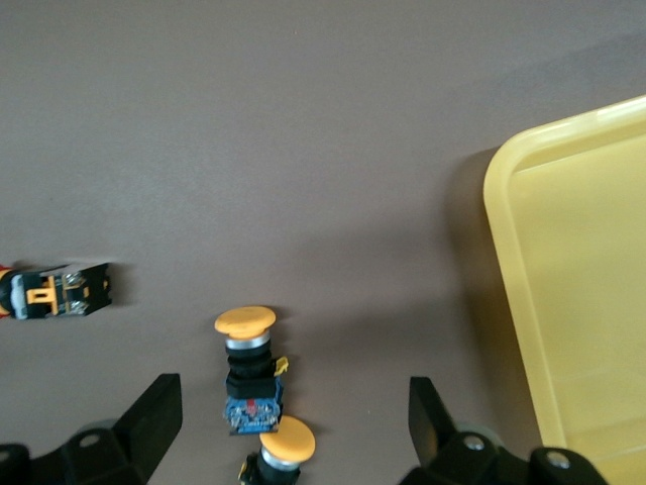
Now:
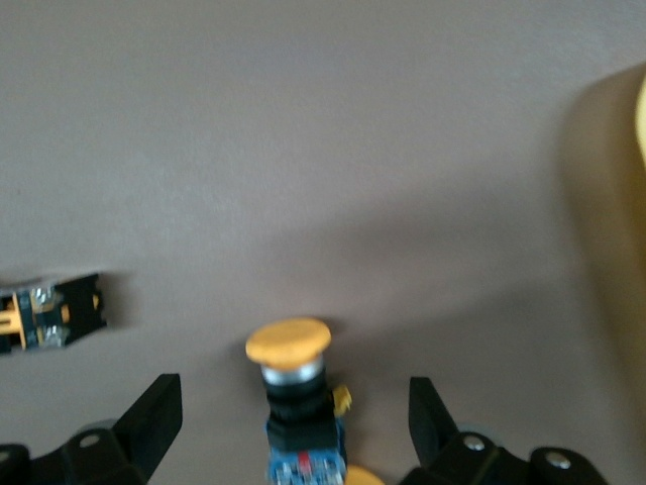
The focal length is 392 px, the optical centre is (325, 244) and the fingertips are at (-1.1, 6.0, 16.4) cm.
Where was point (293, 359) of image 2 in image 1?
[248, 333]
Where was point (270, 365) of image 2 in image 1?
[231, 336]
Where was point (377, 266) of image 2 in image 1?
[313, 273]
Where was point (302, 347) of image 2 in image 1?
[254, 325]
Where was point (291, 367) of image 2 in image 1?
[245, 339]
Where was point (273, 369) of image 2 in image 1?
[232, 339]
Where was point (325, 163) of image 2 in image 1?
[281, 196]
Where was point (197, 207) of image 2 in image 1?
[185, 220]
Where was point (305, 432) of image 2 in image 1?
[253, 385]
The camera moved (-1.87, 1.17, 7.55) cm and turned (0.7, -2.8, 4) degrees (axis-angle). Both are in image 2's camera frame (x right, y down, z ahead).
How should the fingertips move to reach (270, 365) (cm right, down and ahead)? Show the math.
Match in image 1: (231, 336)
Lens distortion: small
Corrected for the turn = (231, 336) rotated by (-0.7, 2.8, -4) degrees = (258, 346)
Shift in y = 346 - 365 = -19 px
Pixels from centre = 346 - 244 = 102 px
Depth = (focal length · move down - pixels from centre · move ahead) / shift = (392 · 1.17 - 102 · 7.55) / (-19) = (458.64 - 770.1) / (-19) = -311.46 / (-19) = 16.4 cm
Right of the camera = (x - centre x) · depth / focal length = (270 - 325) · 16.4 / 392 = -2.3 cm
Down from the camera = (y - centre y) · depth / focal length = (365 - 244) · 16.4 / 392 = 5.1 cm
From the fingertips = (right, down, depth) - fingertips = (-2.3, 5.1, 16.4) - (-1.1, 6.0, 16.4) = (-1.2, -0.9, 0.0) cm
Between the fingers? yes
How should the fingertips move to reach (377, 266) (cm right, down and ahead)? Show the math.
Match in image 1: (313, 273)
Lens distortion: small
Corrected for the turn = (313, 273) rotated by (-0.7, 2.8, -4) degrees = (334, 278)
Shift in x = 334 - 377 = -43 px
Pixels from centre = 334 - 325 = 9 px
Depth = (focal length · move right - pixels from centre · move ahead) / shift = (392 · (-1.87) - 9 · 7.55) / (-43) = (-733.04 - 67.95) / (-43) = -800.99 / (-43) = 18.6 cm
Right of the camera = (x - centre x) · depth / focal length = (377 - 325) · 18.6 / 392 = 2.5 cm
Down from the camera = (y - centre y) · depth / focal length = (266 - 244) · 18.6 / 392 = 1.0 cm
From the fingertips = (right, down, depth) - fingertips = (2.5, 1.0, 18.6) - (-1.1, 6.0, 16.4) = (3.6, -5.0, 2.2) cm
Between the fingers? no
